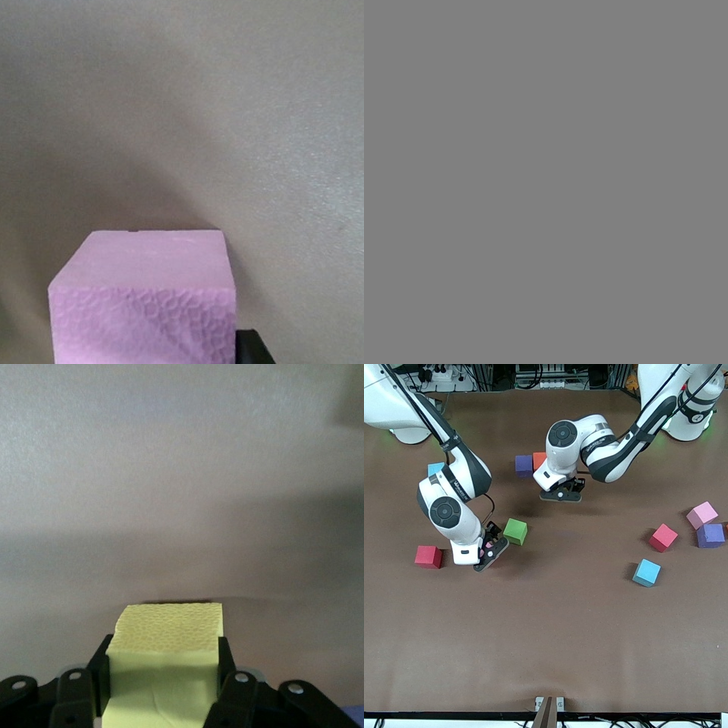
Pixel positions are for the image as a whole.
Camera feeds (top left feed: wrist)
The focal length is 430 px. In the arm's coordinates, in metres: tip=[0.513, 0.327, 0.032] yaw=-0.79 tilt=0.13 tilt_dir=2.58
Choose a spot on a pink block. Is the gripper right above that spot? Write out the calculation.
Pink block: at (146, 334)
Spot straight below the gripper: (109, 336)
Gap right in the image ≈ 0.017 m
Gap up in the image ≈ 0.017 m
Image right, in the arm's axes = (cos(yaw), sin(yaw)) = (cos(-0.79), sin(-0.79)) = (0.704, -0.710)
Image up, in the arm's axes = (-sin(yaw), cos(yaw)) = (0.710, 0.704)
Move = gap right * image right + gap up * image up = 0.017 * (0.704, -0.710) + 0.017 * (0.710, 0.704) = (0.024, 0.000) m
Goal = tip + move = (0.513, 0.327) + (0.024, 0.000) = (0.537, 0.327) m
Distance to move = sqrt(0.024^2 + 0.000^2) = 0.024 m
Lined up (within 0.02 m)? 0.024 >= 0.02, so no
